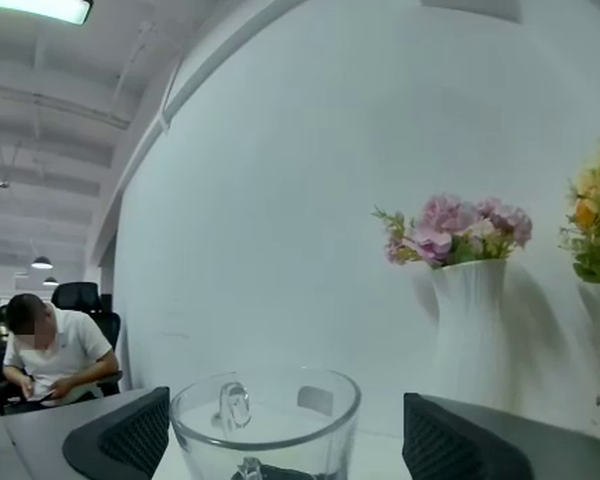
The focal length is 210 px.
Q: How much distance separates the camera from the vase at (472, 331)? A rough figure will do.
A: 147 millimeters.
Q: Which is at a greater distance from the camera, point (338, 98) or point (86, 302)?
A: Point (86, 302).
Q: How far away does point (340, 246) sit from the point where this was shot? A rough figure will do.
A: 340 millimeters.
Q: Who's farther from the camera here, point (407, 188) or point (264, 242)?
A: Point (264, 242).
